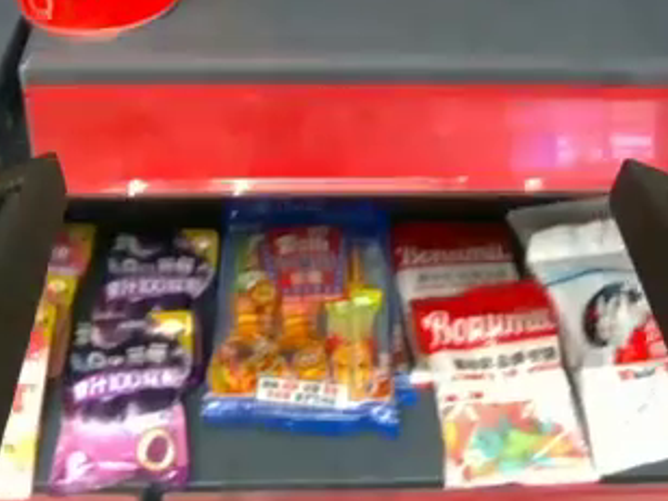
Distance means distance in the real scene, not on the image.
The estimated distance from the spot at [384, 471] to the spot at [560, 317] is 20.5 cm.
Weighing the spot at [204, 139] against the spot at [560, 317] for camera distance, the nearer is the spot at [204, 139].
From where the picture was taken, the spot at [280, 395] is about 58.5 cm away.
